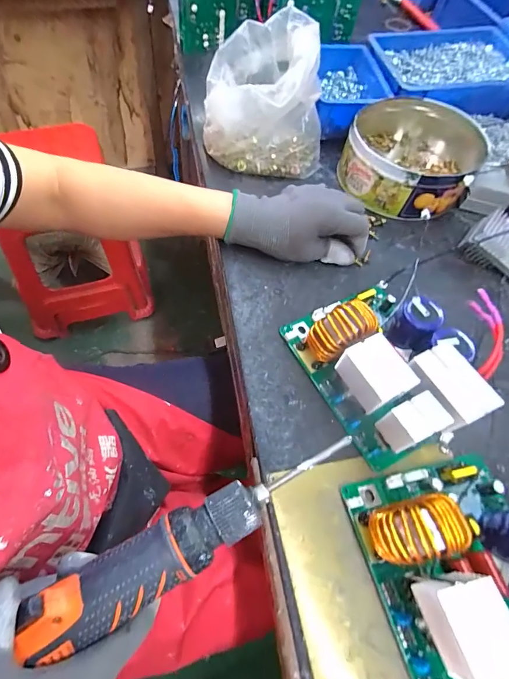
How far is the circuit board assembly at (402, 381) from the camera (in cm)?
31.2
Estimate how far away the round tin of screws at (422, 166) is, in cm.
44.8
